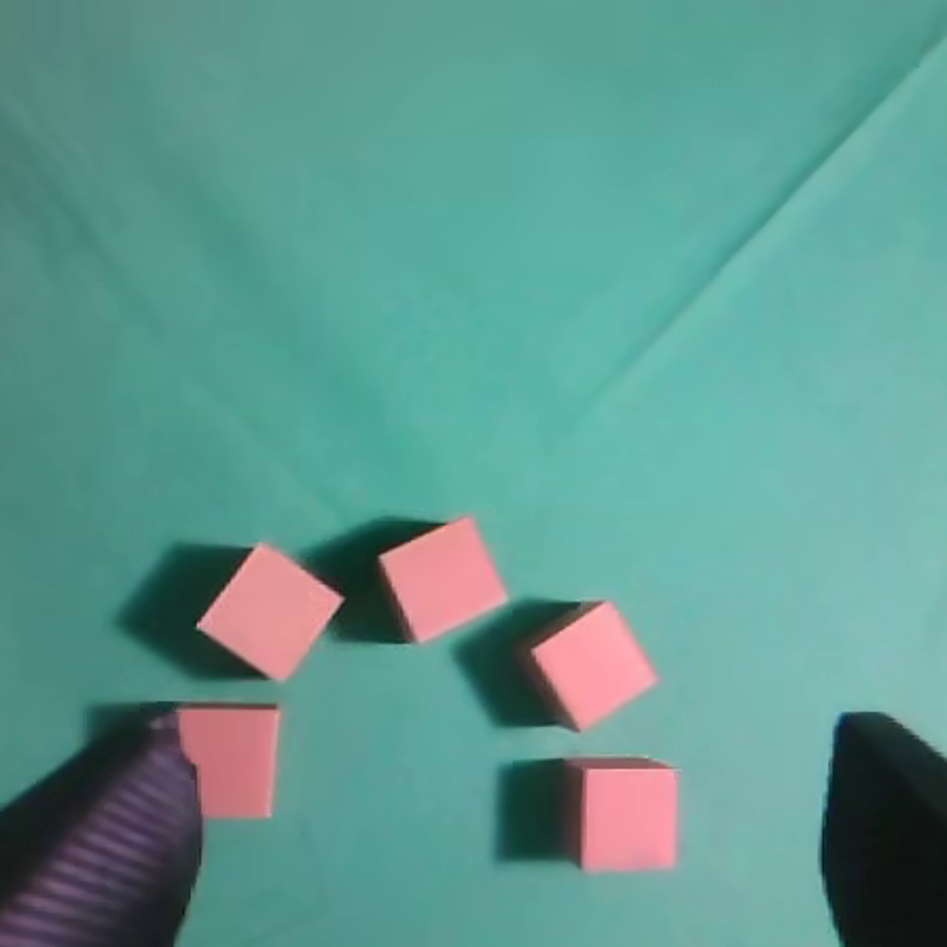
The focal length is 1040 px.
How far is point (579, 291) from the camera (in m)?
0.370
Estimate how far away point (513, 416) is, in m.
0.358
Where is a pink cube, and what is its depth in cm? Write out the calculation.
Location: (274, 609)
Edges: (239, 656), (304, 568)
Size in pixels = √((304 - 239)² + (656 - 568)²) = 109 px
Real size ≈ 3.1 cm
Distance from the camera = focal length · real size / size in pixels = 1040 · 3.1 / 109 = 29.6 cm
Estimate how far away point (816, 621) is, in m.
0.373
